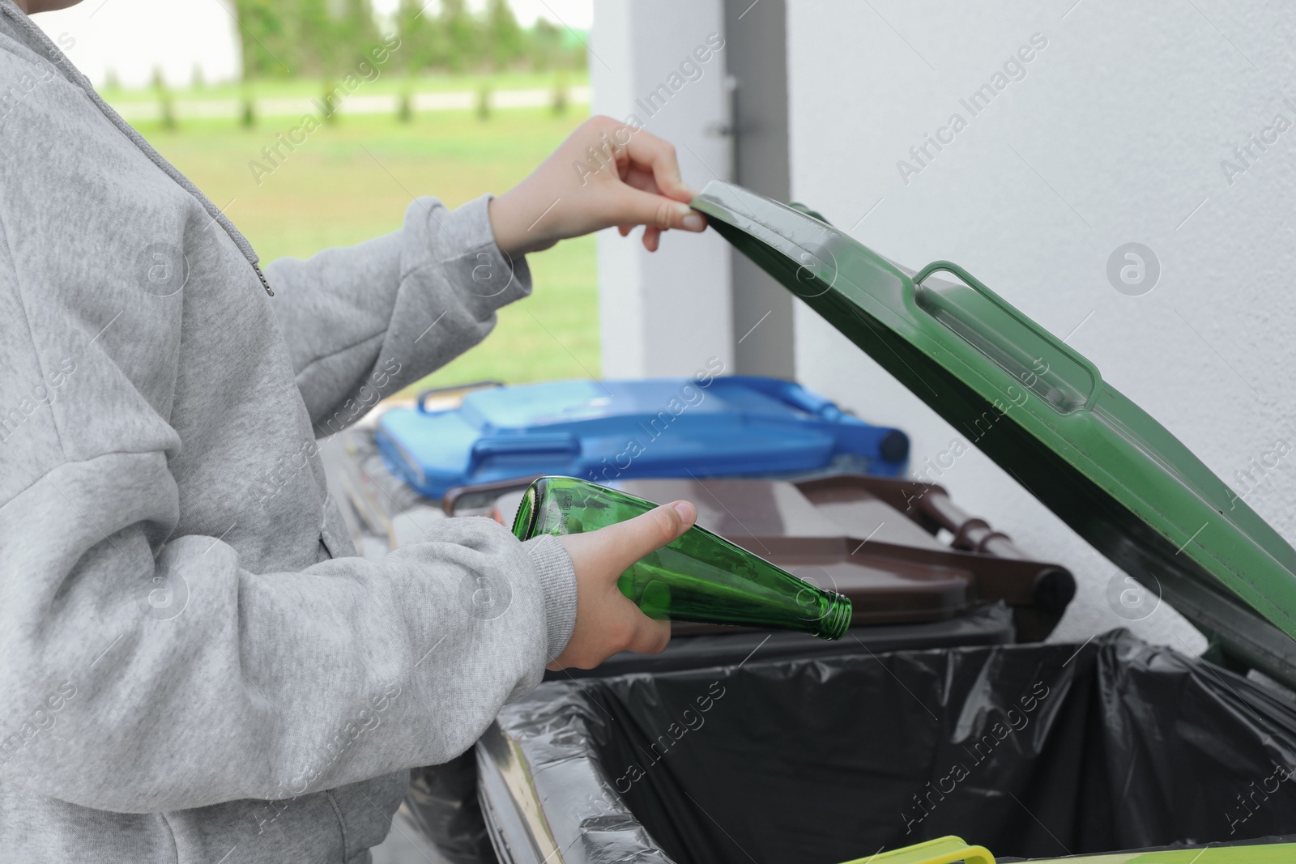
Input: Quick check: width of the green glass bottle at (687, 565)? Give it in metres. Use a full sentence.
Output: The real width of the green glass bottle at (687, 565) is roughly 0.06m.
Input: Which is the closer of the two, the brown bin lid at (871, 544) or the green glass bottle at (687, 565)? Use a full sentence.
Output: Out of the brown bin lid at (871, 544) and the green glass bottle at (687, 565), closest to the camera is the green glass bottle.
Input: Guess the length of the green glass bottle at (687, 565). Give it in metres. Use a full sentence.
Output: A ruler laid along the green glass bottle at (687, 565) would read about 0.23m.
